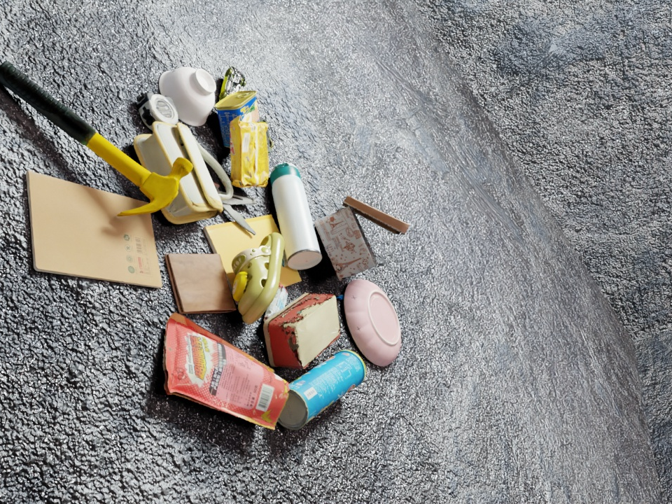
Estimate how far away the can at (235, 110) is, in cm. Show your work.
Edges: (229, 94), (229, 147)
Actual span parallel to the image plane: about 10.2 cm
Span in the image = 147 - 94 = 53 px
Focal length: about 640 px
Depth = focal length * actual span / span in the image = 640 * 10.2 / 53 = 123.2 cm
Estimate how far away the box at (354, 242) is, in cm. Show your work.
Edges: (339, 278), (408, 224)
Actual span parallel to the image plane: about 17.7 cm
Span in the image = sqrt((408 - 339)^2 + (278 - 224)^2) = 88 px
Depth = focal length * actual span / span in the image = 640 * 17.7 / 88 = 128.7 cm
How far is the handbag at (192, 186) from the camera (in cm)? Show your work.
Edges: (155, 121), (197, 221)
Actual span parallel to the image plane: about 18.0 cm
Span in the image = sqrt((197 - 155)^2 + (221 - 121)^2) = 108 px
Depth = focal length * actual span / span in the image = 640 * 18.0 / 108 = 106.7 cm
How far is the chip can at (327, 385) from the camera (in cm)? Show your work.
Edges: (277, 421), (361, 358)
Actual span parallel to the image plane: about 18.0 cm
Span in the image = sqrt((361 - 277)^2 + (421 - 358)^2) = 105 px
Depth = focal length * actual span / span in the image = 640 * 18.0 / 105 = 109.7 cm
